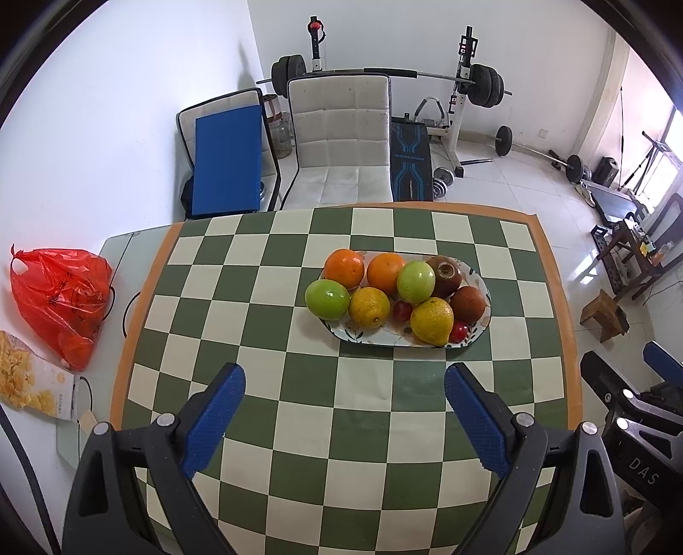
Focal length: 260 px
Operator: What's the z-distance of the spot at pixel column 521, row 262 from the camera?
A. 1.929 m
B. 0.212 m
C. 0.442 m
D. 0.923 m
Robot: C.
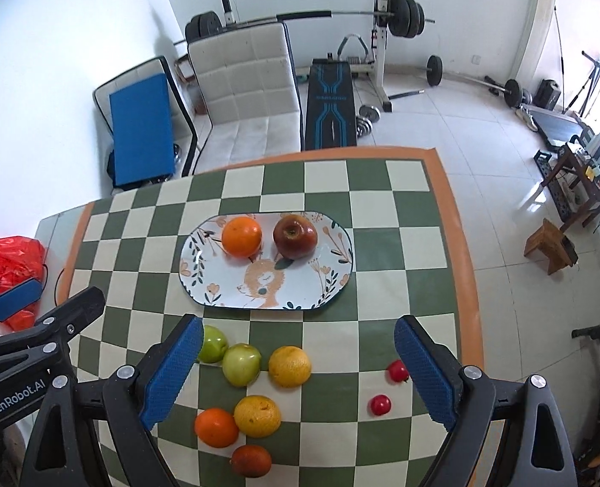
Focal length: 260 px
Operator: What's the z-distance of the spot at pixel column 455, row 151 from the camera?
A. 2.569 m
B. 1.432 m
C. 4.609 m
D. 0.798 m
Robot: B.
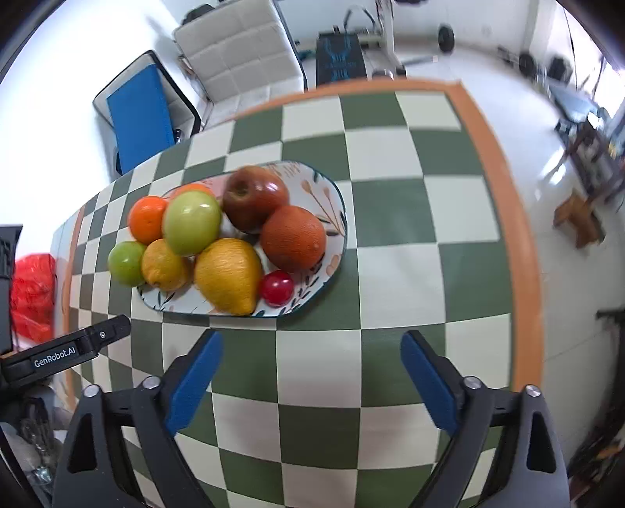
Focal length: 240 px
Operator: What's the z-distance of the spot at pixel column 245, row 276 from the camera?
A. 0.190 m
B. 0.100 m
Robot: A.
